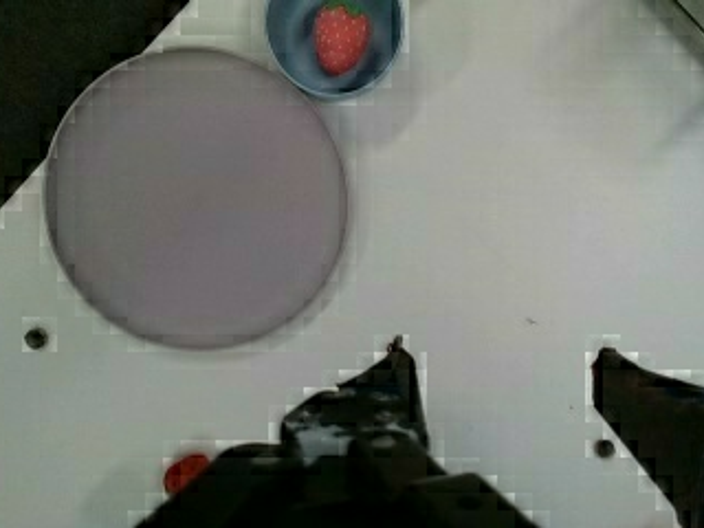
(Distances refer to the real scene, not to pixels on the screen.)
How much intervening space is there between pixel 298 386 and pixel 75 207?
217 millimetres

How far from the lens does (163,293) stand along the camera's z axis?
0.528m

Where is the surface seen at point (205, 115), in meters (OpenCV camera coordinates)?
(-0.112, -0.114, 0.523)

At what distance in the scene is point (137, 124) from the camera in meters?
0.523

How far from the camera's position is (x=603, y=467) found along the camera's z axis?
20.62 inches

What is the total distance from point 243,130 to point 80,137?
12.1cm

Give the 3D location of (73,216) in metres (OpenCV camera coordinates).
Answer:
(-0.211, -0.036, 0.524)

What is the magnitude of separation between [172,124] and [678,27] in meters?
0.404

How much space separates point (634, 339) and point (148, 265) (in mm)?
381

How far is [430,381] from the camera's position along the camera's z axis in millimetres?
529

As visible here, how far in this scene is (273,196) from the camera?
527 mm

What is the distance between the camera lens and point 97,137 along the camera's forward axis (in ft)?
1.711

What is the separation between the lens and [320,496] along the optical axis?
10.3cm

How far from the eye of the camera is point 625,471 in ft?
1.718
